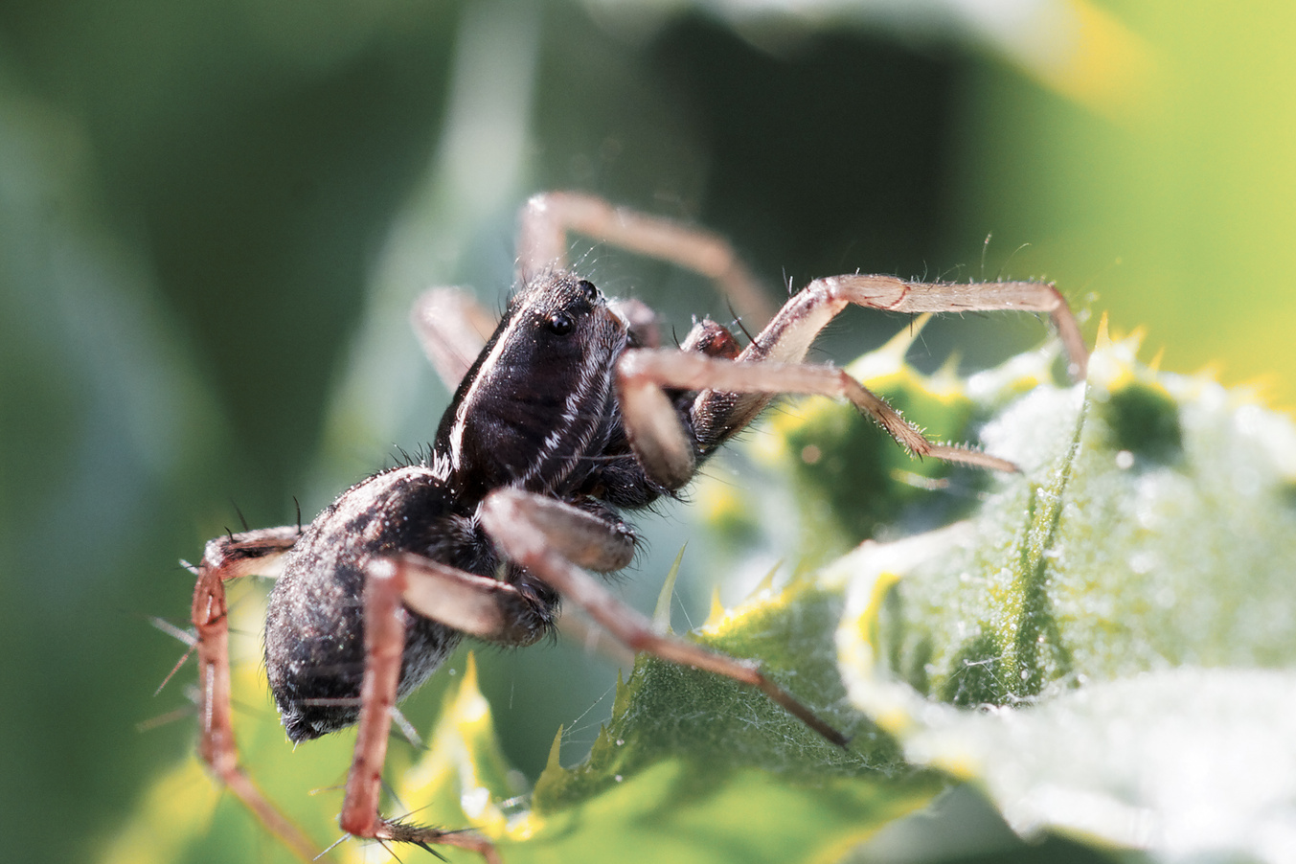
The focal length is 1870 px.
What's the camera's distance to the spider, in inches? No need to be exact.
1 inch
Could you check if point (x=929, y=856) is closer to the camera than 2 inches?
yes
How far is point (x=249, y=320) from me, looking through this camera, in inches? No need to be exact.
1 inch
Depth reading at point (x=875, y=98), in inches? No need to be exact.
1 inch
Along the viewing direction, how far away is point (x=1246, y=116), in inches? No need to be exact.
1 inch
